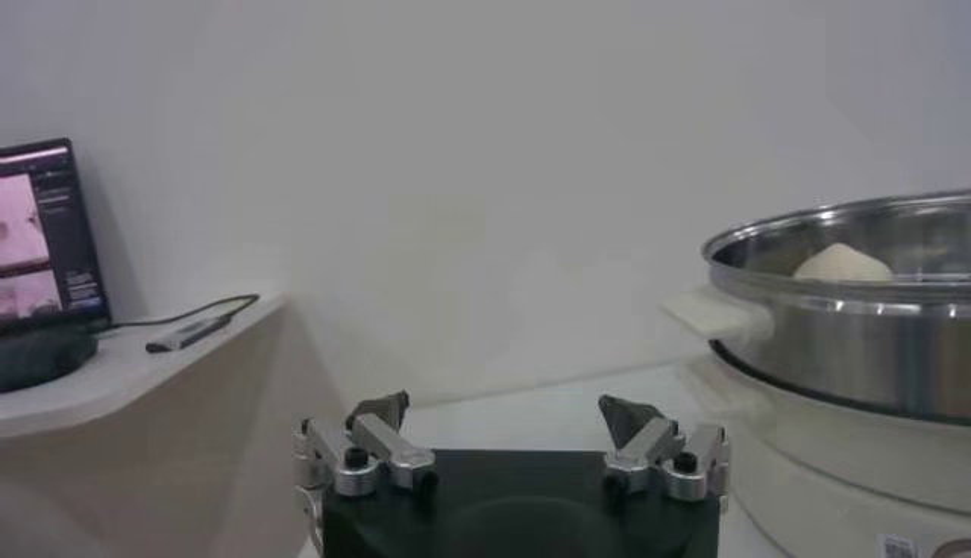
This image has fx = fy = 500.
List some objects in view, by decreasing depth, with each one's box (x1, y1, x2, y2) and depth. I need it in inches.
1. black round object: [0, 329, 99, 393]; 18.1 in
2. white steamed bun: [793, 243, 894, 282]; 16.0 in
3. white electric steamer pot: [665, 193, 971, 558]; 10.9 in
4. stainless steel steamer basket: [702, 191, 971, 425]; 9.9 in

